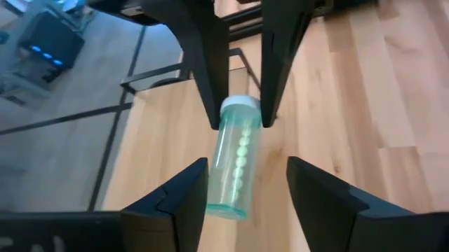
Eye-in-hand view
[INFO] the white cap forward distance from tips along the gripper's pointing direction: 0.027 m
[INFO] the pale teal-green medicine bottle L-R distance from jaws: 0.007 m left
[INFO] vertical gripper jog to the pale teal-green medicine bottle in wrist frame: 0.001 m up
